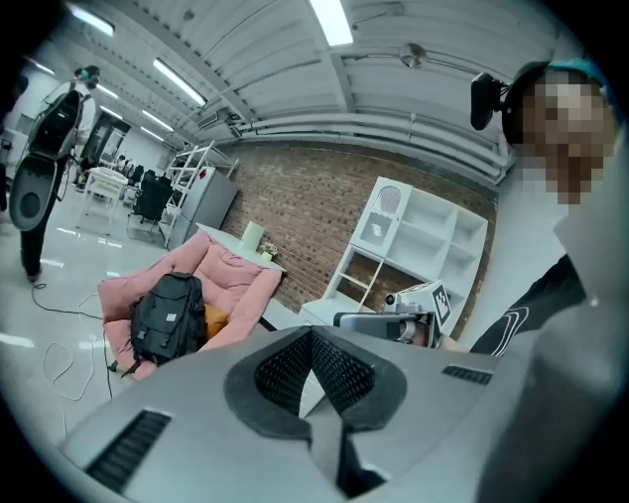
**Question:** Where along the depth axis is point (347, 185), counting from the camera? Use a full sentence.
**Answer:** In camera coordinates, point (347, 185) has a depth of 1.62 meters.

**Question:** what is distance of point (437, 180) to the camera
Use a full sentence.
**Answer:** Along the camera's viewing axis, point (437, 180) is 1.26 meters out.

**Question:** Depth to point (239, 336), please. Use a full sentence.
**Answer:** The range from the camera to point (239, 336) is 0.54 meters.

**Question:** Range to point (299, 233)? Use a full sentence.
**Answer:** Point (299, 233) lies at roughly 1.73 meters from the camera.

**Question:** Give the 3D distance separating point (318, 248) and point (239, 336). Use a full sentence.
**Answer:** The estimated distance from point (239, 336) to point (318, 248) is 1.20 meters.

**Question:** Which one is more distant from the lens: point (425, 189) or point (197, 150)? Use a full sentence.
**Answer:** Given point (425, 189) and point (197, 150), the farther one from the lens is point (197, 150).

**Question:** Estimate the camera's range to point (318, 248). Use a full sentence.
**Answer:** Along the camera's viewing axis, point (318, 248) is 1.61 meters out.

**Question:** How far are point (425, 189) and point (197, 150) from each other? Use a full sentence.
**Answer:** The vector from point (425, 189) to point (197, 150) has a length of 3.81 meters.

